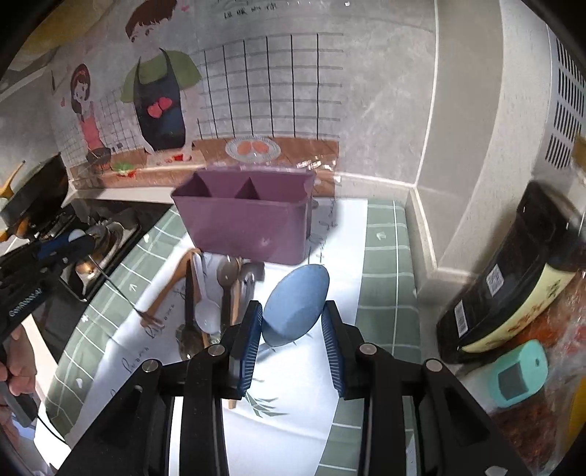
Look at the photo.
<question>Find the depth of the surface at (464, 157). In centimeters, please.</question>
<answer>17.0</answer>
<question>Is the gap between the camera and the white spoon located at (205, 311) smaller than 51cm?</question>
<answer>yes</answer>
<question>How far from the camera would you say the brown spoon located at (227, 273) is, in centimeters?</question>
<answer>30.7</answer>
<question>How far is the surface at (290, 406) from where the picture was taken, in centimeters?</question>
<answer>18.5</answer>
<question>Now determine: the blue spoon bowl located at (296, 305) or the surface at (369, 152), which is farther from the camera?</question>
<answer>surface at (369, 152)</answer>
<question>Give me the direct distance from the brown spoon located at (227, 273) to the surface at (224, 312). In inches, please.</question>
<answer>2.5</answer>
